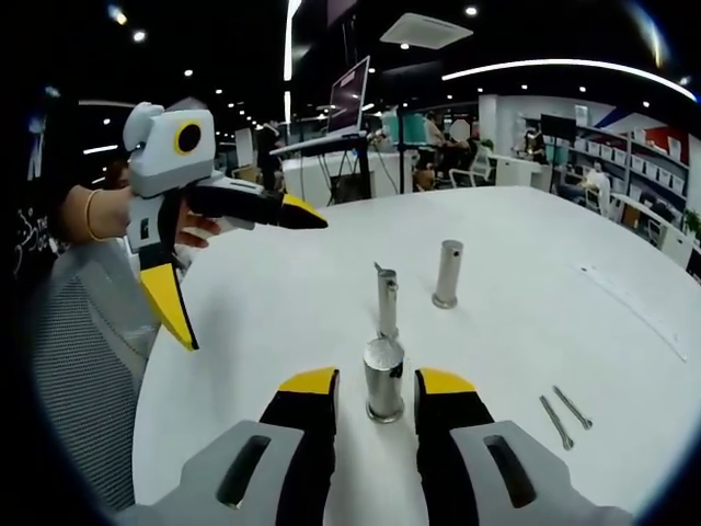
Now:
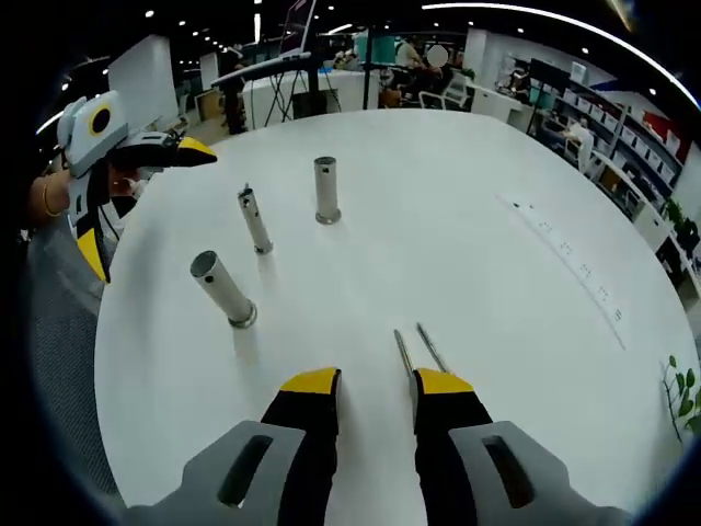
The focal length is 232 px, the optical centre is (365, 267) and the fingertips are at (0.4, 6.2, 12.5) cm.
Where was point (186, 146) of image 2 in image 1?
[293, 203]
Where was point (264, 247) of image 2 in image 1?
[391, 332]
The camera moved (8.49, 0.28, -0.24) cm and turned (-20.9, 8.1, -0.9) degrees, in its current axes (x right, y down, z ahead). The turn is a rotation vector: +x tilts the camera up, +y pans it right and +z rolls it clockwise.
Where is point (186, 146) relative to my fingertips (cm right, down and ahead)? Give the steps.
In image 1: (293, 203)
Lens distortion: too large to triangulate
Depth by eye ~ 14.7 cm
Right of the camera ~ -17.0 cm
Down from the camera ~ -11.5 cm
Offset = (right, down, depth) - fingertips = (-17.0, -11.5, 14.7) - (0.4, 6.2, 12.5) = (-17.4, -17.7, 2.2) cm
If I closed now, would that point be between the fingertips? no
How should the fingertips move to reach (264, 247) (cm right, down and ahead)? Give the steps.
In image 1: (391, 332)
Lens distortion: too large to triangulate
Depth by eye ~ 19.4 cm
Right of the camera ~ -9.1 cm
Down from the camera ~ -1.8 cm
Offset = (right, down, depth) - fingertips = (-9.1, -1.8, 19.4) - (0.4, 6.2, 12.5) = (-9.5, -8.0, 6.9) cm
If I closed now, would that point be between the fingertips? no
